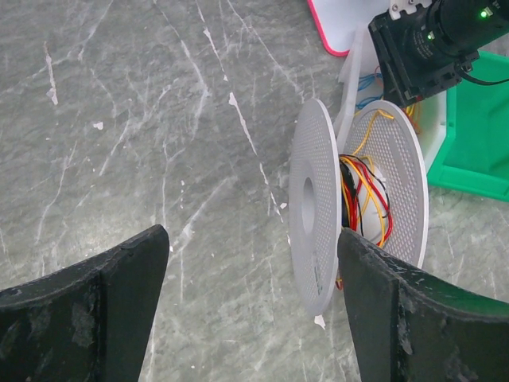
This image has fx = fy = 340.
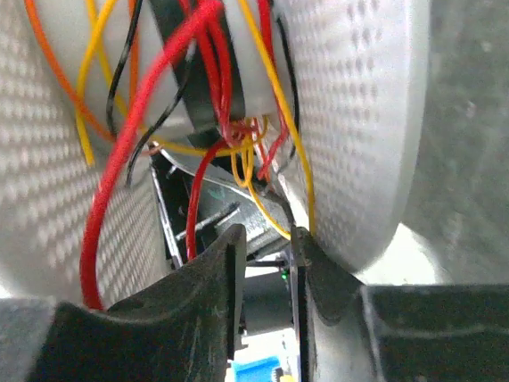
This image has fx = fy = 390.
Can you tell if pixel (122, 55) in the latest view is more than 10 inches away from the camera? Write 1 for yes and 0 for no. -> 0
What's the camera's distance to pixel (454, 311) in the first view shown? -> Approximately 2.4 inches
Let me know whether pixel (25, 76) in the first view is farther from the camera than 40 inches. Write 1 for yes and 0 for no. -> 0
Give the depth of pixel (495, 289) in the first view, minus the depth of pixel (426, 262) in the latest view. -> 11.2 inches
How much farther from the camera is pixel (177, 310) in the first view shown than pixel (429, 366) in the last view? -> 14.0 inches
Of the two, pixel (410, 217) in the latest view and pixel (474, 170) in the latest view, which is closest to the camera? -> Pixel (474, 170) in the latest view
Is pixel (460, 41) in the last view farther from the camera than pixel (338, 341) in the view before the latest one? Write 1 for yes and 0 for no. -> 0
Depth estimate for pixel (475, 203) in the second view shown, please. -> Approximately 3.8 inches
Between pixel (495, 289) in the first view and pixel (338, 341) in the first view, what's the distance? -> Approximately 8.4 inches
